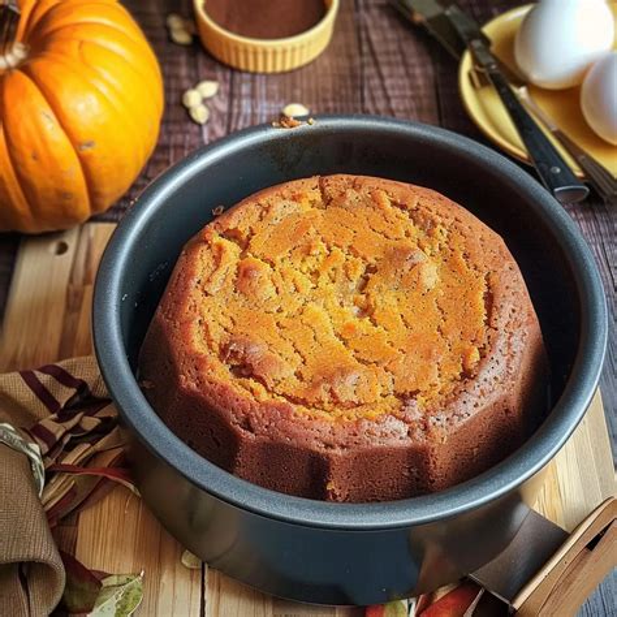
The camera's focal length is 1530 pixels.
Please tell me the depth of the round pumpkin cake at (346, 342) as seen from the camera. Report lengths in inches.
25.9in, roughly.
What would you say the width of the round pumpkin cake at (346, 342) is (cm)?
The round pumpkin cake at (346, 342): about 17.1cm.
